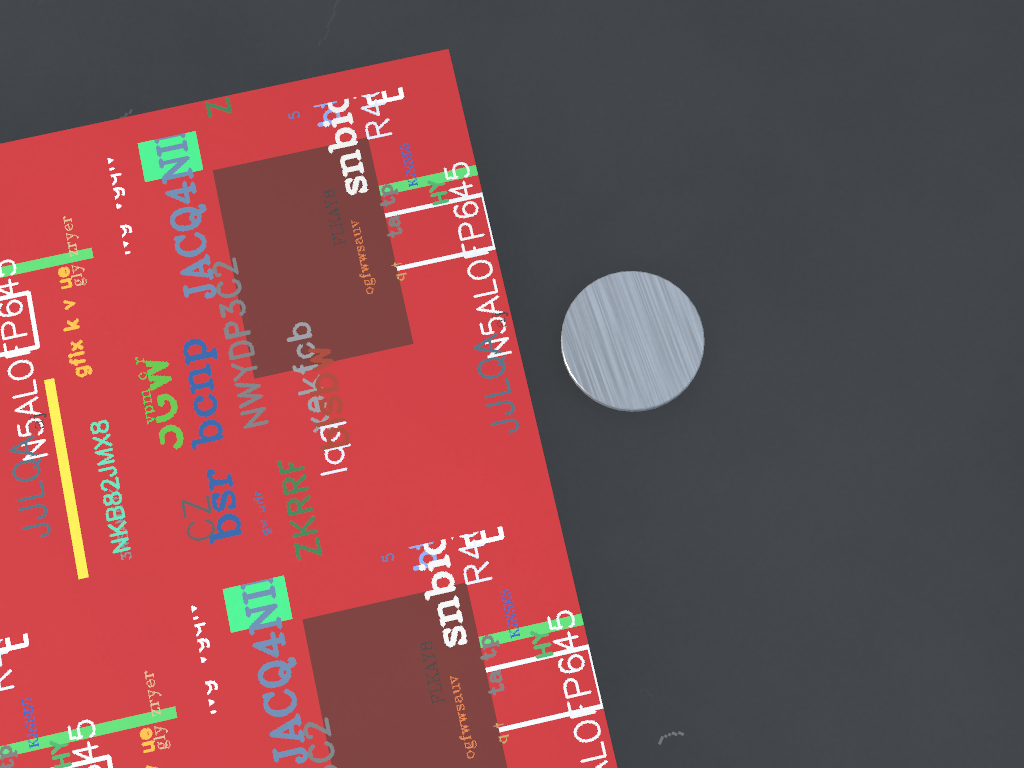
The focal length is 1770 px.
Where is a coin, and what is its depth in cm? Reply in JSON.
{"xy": [632, 341], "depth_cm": 31.6}
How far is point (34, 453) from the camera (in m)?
0.296
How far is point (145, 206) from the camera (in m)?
0.305
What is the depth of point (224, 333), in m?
0.300
